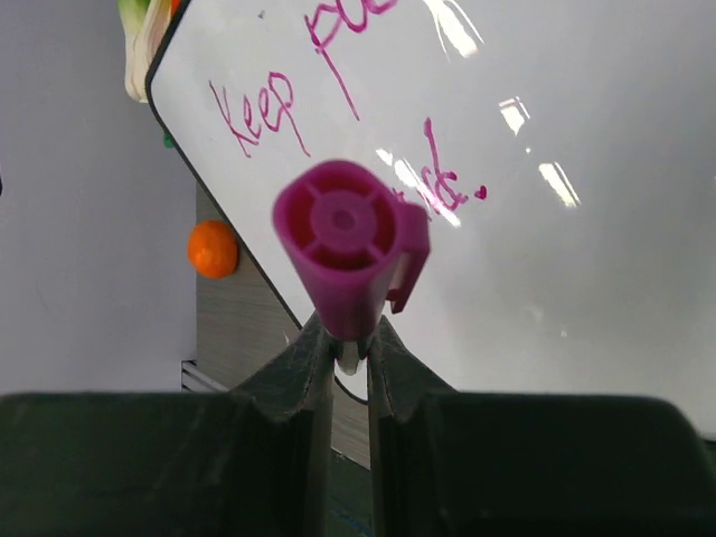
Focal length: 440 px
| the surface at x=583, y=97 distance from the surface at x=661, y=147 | 3 centimetres |
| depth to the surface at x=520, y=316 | 21 centimetres |
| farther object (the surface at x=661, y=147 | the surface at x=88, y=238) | the surface at x=88, y=238 |
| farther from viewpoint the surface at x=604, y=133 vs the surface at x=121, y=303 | the surface at x=121, y=303 |
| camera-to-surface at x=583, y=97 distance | 14 centimetres |
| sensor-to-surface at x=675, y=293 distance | 16 centimetres |
